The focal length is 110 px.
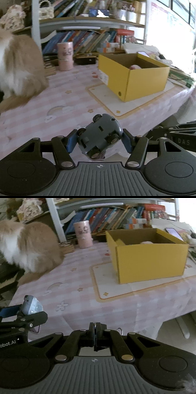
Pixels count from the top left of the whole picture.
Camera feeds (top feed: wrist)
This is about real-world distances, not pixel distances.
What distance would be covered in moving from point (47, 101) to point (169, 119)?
3.854 feet

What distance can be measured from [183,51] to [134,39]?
6.352 ft

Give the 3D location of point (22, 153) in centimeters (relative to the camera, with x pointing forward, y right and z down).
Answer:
(6.1, -5.5, 3.9)

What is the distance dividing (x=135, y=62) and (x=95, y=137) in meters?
0.555

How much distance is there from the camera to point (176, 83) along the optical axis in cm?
53.9

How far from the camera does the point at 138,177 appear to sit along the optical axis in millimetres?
46

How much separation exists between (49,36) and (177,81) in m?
0.853

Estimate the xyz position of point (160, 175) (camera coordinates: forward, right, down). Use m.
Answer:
(0.043, 0.033, 0.041)

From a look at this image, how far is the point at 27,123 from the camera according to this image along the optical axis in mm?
293

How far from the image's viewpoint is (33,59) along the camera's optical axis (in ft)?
1.227

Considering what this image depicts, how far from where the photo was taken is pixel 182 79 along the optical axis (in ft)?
1.809

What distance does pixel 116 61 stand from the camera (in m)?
0.525

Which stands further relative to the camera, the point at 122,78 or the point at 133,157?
the point at 122,78

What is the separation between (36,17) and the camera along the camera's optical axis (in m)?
0.472

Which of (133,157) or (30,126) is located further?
(30,126)

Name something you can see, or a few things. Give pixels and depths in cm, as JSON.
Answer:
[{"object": "back before book-filled shelves", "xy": [92, 39], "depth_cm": 82.4}, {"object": "pink cylinder", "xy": [65, 56], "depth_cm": 58.2}, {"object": "open yellow box", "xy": [145, 81], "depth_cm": 36.9}, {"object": "grey-blue toy car", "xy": [100, 136], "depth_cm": 12.3}, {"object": "fluffy ginger-and-white cat", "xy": [17, 68], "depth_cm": 32.3}, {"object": "pink checked table", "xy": [70, 105], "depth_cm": 36.5}]

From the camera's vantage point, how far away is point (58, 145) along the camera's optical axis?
8.1cm

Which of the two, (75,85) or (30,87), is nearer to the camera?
(30,87)
